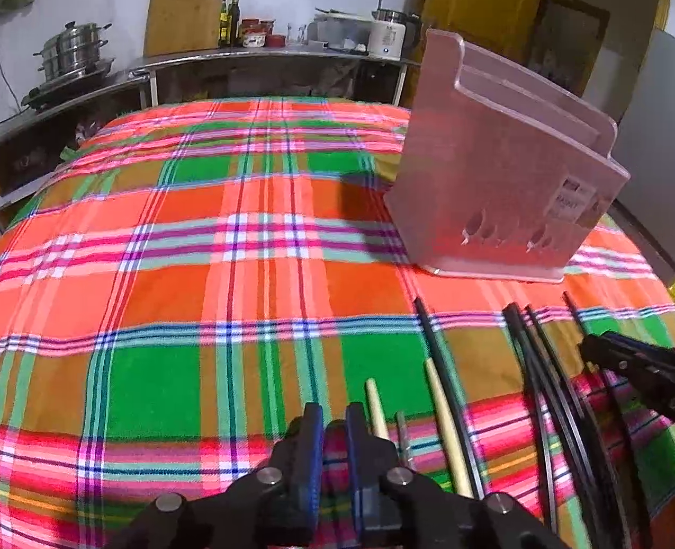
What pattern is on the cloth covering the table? Multicoloured plaid
Depth estimate for the plaid tablecloth located at column 154, row 286, please. Give it in centimeters. Answer in JSON. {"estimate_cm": 15.5}
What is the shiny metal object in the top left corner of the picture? A stacked steamer pot
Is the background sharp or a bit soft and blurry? A bit soft and blurry
